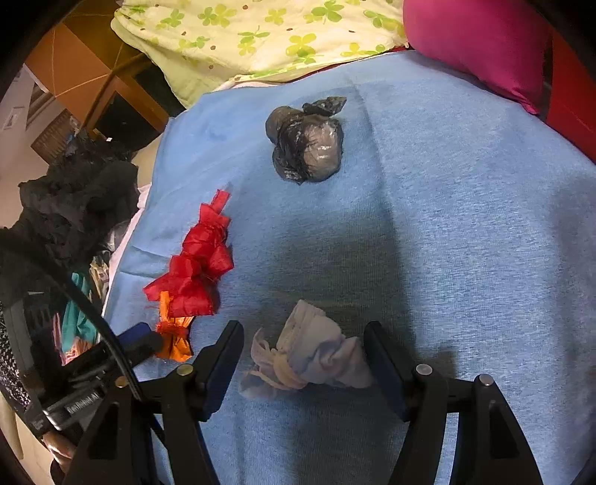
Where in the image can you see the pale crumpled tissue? (x=316, y=350)
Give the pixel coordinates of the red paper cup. I'd need a view that shows the red paper cup, and this one doesn't.
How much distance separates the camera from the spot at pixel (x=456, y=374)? 8.7 centimeters
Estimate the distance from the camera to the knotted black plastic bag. 16.1 centimeters
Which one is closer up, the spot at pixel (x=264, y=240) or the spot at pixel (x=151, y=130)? the spot at pixel (x=264, y=240)
